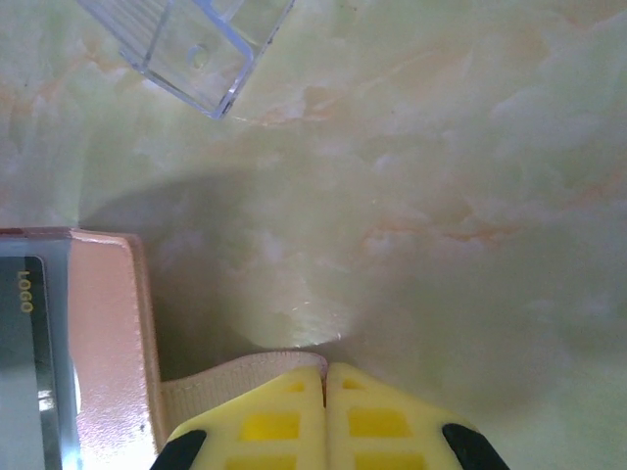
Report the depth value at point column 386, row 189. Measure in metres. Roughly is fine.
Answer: 0.09 metres
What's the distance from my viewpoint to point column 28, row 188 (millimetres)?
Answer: 162 millimetres
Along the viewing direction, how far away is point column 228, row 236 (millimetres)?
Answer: 116 millimetres
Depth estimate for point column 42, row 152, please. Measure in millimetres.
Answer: 156 millimetres
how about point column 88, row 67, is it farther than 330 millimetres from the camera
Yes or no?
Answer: no
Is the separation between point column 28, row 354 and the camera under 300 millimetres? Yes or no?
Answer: yes
